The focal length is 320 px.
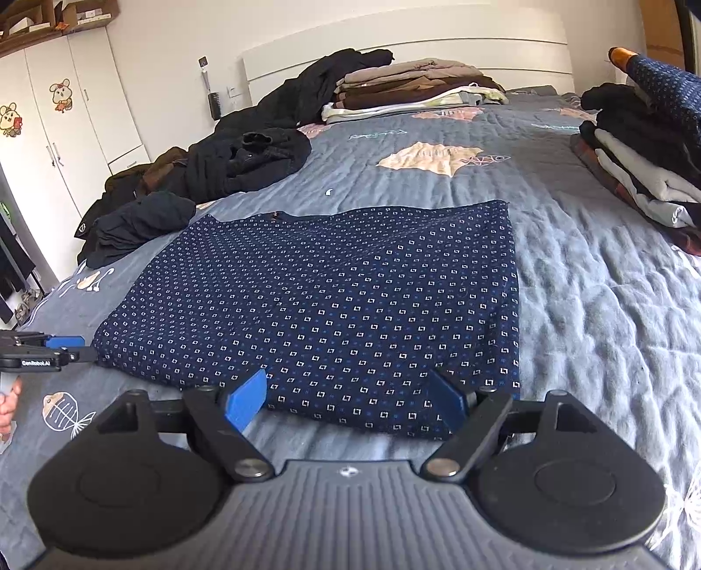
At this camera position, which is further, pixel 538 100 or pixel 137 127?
pixel 137 127

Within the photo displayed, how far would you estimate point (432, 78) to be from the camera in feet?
3.36

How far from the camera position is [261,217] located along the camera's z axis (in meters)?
0.48

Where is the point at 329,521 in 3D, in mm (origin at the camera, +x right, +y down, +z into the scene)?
(-3, 36, 43)

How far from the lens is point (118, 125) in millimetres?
1709

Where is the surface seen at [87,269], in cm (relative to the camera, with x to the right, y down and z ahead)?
(-62.3, -6.1, 60.2)

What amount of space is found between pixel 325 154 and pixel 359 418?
0.75m

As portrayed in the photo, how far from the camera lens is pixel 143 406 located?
74 mm

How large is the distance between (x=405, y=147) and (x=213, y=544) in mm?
791

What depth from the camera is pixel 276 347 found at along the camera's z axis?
258mm

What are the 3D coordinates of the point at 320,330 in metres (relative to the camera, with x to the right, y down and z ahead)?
(-0.021, 0.029, 0.263)

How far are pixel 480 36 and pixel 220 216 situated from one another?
1.45m

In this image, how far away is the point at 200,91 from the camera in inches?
64.99

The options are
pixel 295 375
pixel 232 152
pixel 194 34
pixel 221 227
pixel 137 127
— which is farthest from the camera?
pixel 137 127

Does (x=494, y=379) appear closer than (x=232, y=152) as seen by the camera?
Yes

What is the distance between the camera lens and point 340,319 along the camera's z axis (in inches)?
10.51

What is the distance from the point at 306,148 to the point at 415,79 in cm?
67.0

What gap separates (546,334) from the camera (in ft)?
0.76

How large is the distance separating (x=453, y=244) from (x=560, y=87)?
1537 millimetres

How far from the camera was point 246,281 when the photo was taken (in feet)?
1.15

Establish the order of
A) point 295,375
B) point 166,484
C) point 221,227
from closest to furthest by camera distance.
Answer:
point 166,484, point 295,375, point 221,227

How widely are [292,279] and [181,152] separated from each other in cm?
117.4

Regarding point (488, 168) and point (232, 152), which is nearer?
point (488, 168)
